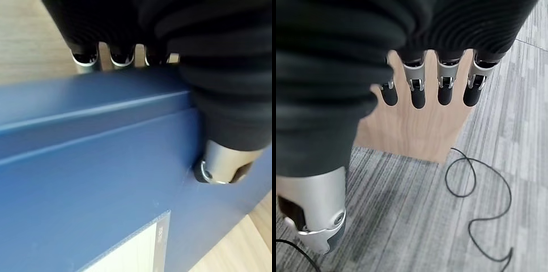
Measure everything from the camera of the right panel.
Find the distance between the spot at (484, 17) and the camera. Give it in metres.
0.07 metres
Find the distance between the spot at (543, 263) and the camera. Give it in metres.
0.51 metres
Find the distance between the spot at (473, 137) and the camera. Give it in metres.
0.72 metres
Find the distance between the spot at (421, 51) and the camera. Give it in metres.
0.10 metres
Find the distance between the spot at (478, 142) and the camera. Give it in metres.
0.71 metres
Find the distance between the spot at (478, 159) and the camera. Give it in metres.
0.67 metres
